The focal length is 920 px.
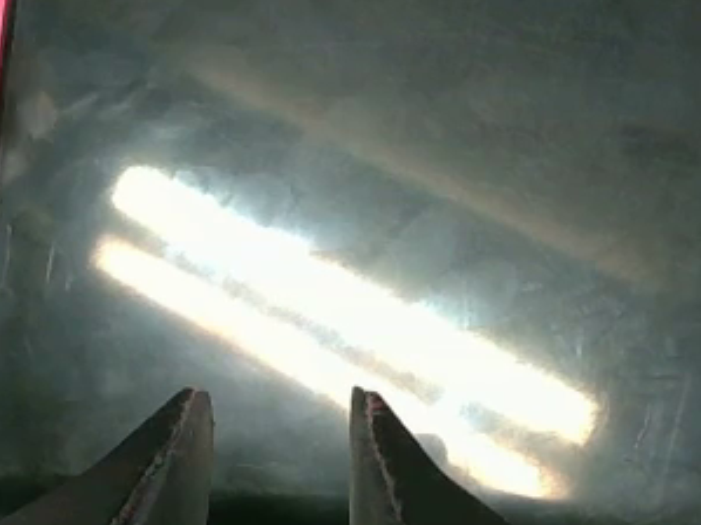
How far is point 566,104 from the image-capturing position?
199 millimetres

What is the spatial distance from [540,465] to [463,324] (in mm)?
32

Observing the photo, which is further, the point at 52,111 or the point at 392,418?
the point at 52,111

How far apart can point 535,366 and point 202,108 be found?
0.090 m

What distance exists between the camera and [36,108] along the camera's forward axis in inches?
7.97

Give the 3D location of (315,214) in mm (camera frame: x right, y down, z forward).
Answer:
(-8, -10, 195)

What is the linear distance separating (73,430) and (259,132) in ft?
0.243

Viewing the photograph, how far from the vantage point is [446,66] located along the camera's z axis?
0.202 meters

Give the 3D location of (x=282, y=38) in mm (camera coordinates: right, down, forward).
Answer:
(-15, -49, 205)

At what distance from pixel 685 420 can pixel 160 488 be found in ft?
0.387

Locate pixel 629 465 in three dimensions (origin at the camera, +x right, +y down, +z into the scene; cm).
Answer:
(5.5, 4.0, 18.1)

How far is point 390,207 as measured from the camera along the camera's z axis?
0.195m

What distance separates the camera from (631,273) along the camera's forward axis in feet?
0.624

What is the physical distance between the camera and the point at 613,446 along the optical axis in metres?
0.182

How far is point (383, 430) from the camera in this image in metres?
0.125

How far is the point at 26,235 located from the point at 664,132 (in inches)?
5.41

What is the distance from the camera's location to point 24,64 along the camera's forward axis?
205 mm

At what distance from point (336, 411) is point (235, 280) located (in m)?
0.035

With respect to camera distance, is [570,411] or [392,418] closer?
[392,418]

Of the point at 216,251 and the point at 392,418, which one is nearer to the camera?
the point at 392,418

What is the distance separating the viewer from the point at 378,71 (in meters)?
0.202
